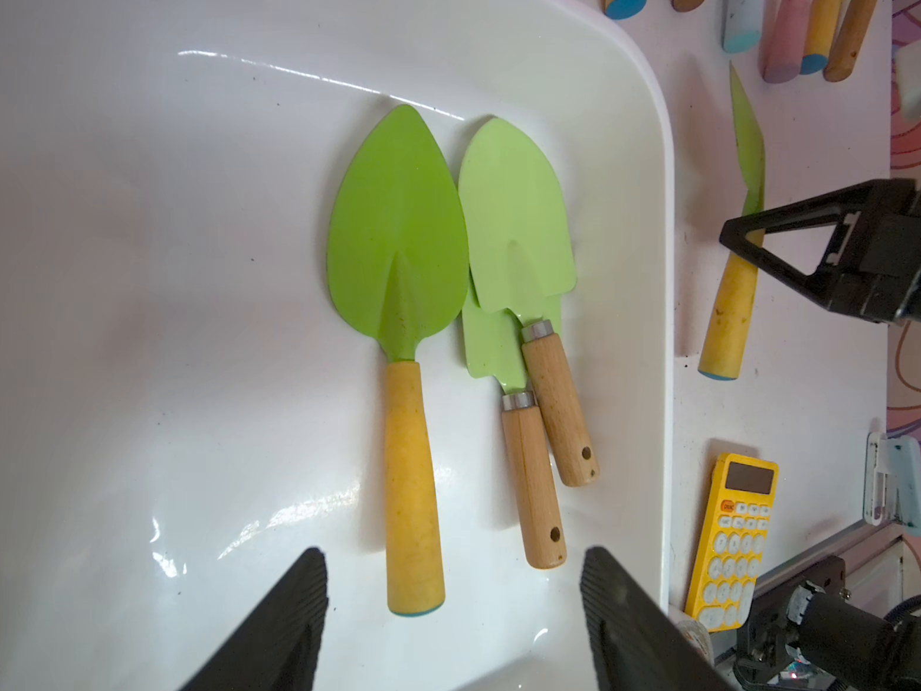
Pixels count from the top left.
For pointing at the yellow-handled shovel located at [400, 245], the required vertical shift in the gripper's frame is up.
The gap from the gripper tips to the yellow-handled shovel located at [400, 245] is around 14.0 cm.
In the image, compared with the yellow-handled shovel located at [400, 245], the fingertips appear lower.
